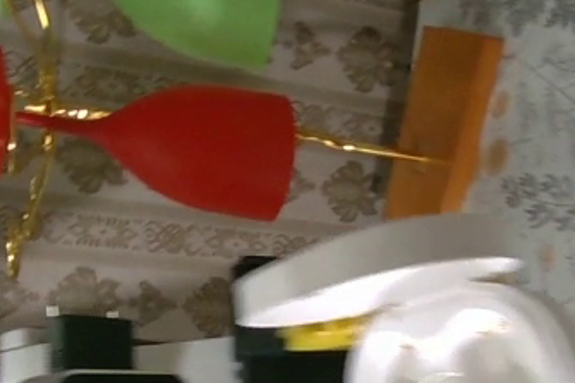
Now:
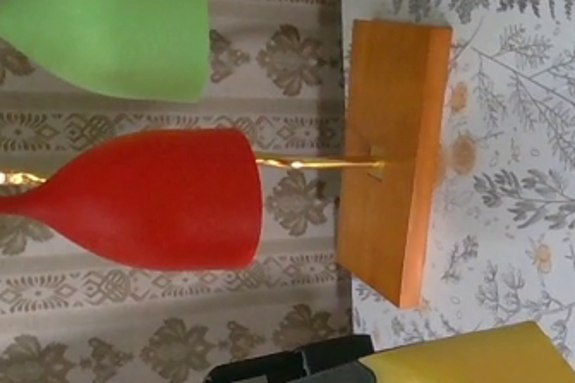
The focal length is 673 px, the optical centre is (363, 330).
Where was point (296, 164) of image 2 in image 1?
[348, 146]
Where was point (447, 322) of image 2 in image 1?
hidden
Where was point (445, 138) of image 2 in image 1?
[484, 141]
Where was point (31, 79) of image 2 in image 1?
[132, 41]
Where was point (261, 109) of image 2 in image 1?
[333, 100]
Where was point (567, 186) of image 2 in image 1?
out of view
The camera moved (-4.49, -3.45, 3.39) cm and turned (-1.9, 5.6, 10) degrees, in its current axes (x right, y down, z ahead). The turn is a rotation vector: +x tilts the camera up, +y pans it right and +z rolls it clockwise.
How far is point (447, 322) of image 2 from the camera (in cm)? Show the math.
In image 1: hidden, so can't triangulate
Depth by eye ≈ 51.9 cm
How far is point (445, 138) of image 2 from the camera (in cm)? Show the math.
In image 1: (484, 141)
Lens distortion: small
Without the rotation = (484, 141) rotated by (1.9, -5.6, -10) degrees = (382, 106)
Disparity in x = 382 − 445 = -63 px
Pixels from centre = 382 − 363 = 19 px
Depth = (focal length × move right − pixels from centre × move ahead) ÷ disparity = (673 × (-4.49) − 19 × 3.39) ÷ (-63) = (-3021.77 − 64.41) ÷ (-63) = -3086.18 ÷ (-63) = 49.0 cm
